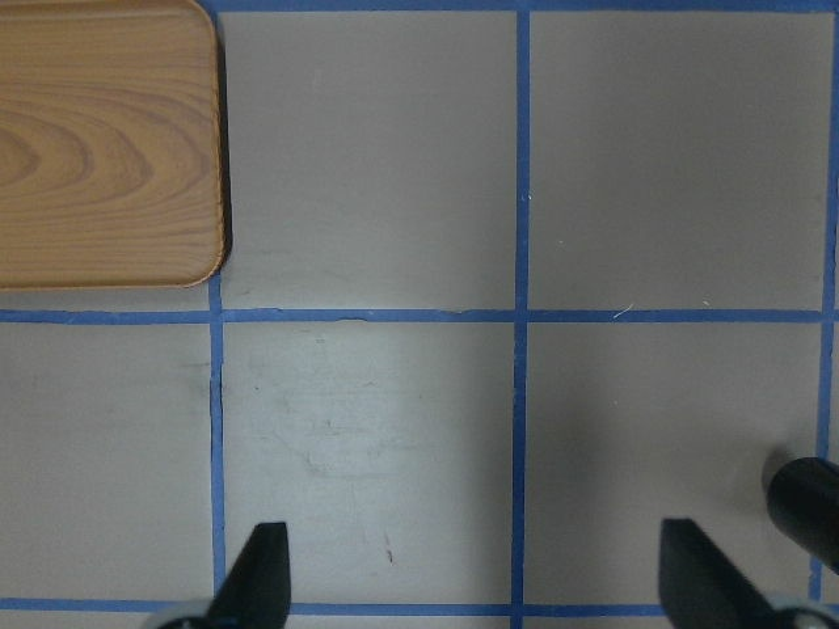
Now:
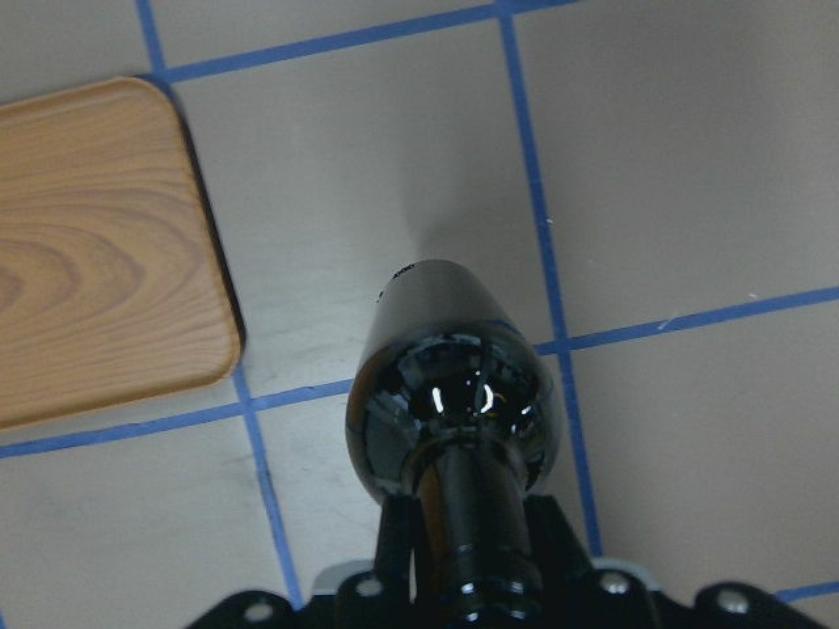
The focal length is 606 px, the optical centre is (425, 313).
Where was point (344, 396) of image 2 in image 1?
[307, 324]
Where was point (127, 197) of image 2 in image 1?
[154, 101]
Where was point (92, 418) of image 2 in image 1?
[69, 298]
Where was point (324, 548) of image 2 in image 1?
[257, 471]
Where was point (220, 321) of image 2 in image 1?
[210, 230]
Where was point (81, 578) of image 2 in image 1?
[18, 454]
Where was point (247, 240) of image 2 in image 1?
[251, 161]
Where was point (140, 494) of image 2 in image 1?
[95, 381]
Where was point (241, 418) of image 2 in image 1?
[208, 326]
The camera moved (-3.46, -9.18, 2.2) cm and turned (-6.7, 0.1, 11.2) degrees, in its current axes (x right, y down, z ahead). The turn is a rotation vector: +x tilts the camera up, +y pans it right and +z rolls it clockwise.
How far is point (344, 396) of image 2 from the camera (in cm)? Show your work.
Same point in image 1: (307, 324)
Lens distortion: small
With the camera's turn undone = (307, 324) rotated by (6.7, -0.1, -11.2) degrees = (303, 276)
Shift in y = 276 - 396 = -120 px
Pixels from centre = 276 - 313 = -37 px
Depth = (focal length * move down - pixels from centre * move ahead) / shift = (606 * (-9.18) - (-37) * 2.2) / (-120) = (-5563.08 - (-81.4)) / (-120) = -5481.68 / (-120) = 45.7 cm
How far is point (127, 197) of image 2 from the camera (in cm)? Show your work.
Same point in image 1: (154, 101)
Lens distortion: small
With the camera's turn undone = (154, 101) rotated by (6.7, -0.1, -11.2) degrees = (96, 79)
Shift in y = 79 - 197 = -118 px
Pixels from centre = 79 - 313 = -234 px
Depth = (focal length * move down - pixels from centre * move ahead) / shift = (606 * (-9.18) - (-234) * 2.2) / (-118) = (-5563.08 - (-514.8)) / (-118) = -5048.28 / (-118) = 42.8 cm
